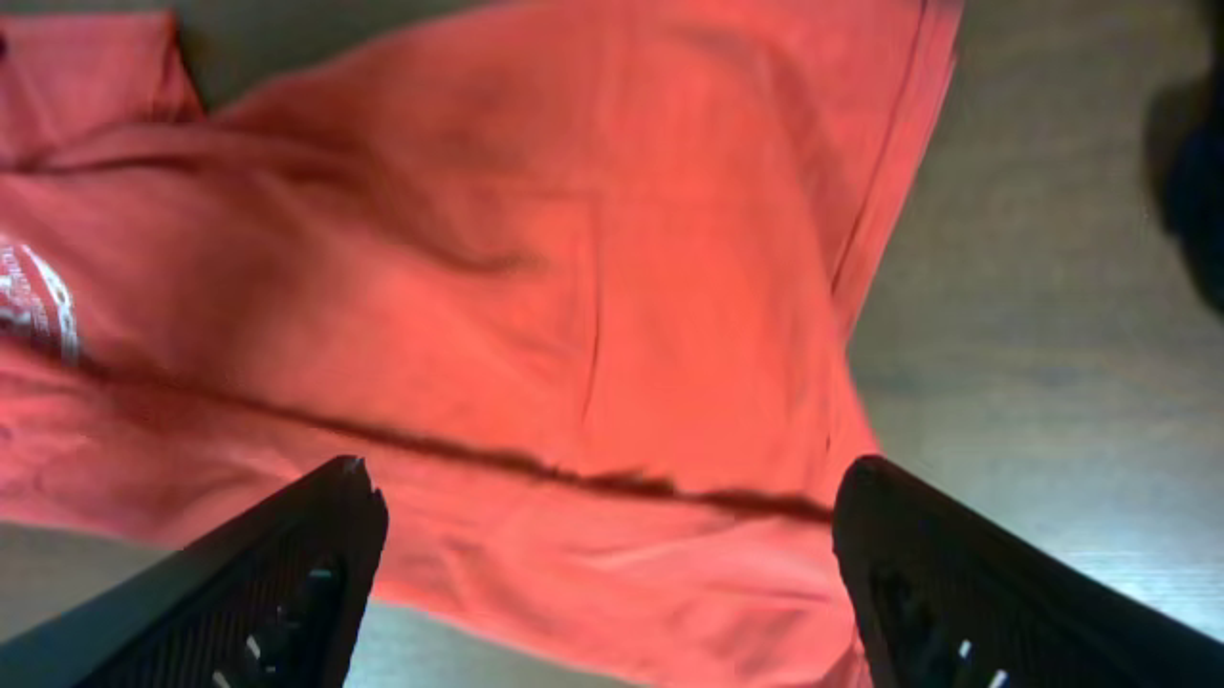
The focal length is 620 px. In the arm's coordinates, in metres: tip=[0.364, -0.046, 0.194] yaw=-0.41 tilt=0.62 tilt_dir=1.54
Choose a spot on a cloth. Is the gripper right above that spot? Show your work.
Cloth: at (486, 266)
Going straight down, the gripper lands at: (717, 478)
Error right in the image ≈ -0.115 m
Error up in the image ≈ 0.105 m
Image right, in the arm's axes = (cos(yaw), sin(yaw)) = (cos(-0.41), sin(-0.41)) = (0.917, -0.399)
Image up, in the arm's axes = (-sin(yaw), cos(yaw)) = (0.399, 0.917)
Move = error right * image right + error up * image up = -0.115 * (0.917, -0.399) + 0.105 * (0.399, 0.917) = (-0.064, 0.142) m
Target = tip + move = (0.364, -0.046) + (-0.064, 0.142) = (0.300, 0.096) m
Length of the move = sqrt((-0.064)^2 + 0.142^2) = 0.156 m
Lined up (within 0.02 m)? 0.156 >= 0.02, so no
